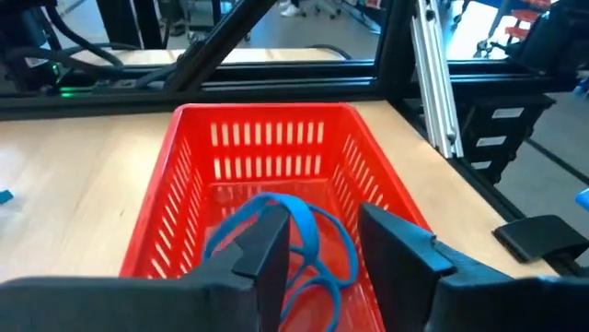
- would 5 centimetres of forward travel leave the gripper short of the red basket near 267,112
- yes
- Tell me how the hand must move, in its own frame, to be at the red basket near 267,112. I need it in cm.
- left by 3.0 centimetres, up by 2.4 centimetres and forward by 9.5 centimetres
